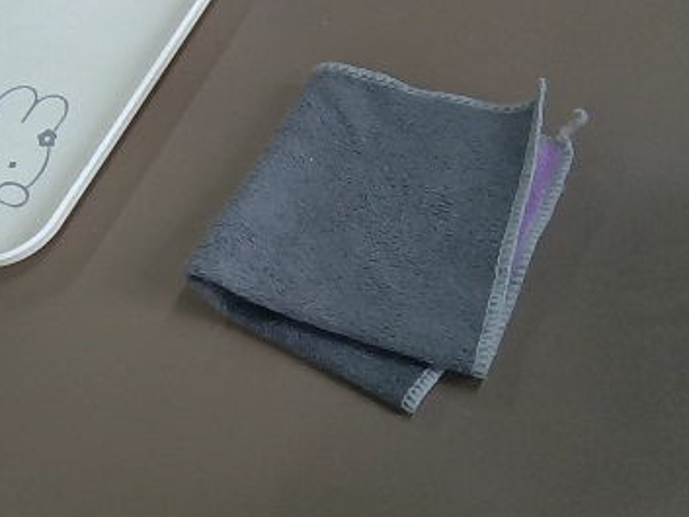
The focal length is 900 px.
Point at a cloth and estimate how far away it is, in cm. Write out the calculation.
Position in the image: (373, 246)
Edge pixels: (271, 140), (524, 272)
Size in pixels = sqrt((524 - 271)^2 + (272 - 140)^2) = 285 px
Real size: about 12.1 cm
Distance from the camera = focal length * real size / size in pixels = 900 * 12.1 / 285 = 38.2 cm
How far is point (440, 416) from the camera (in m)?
0.338
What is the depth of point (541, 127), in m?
0.383
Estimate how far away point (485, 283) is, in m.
0.346
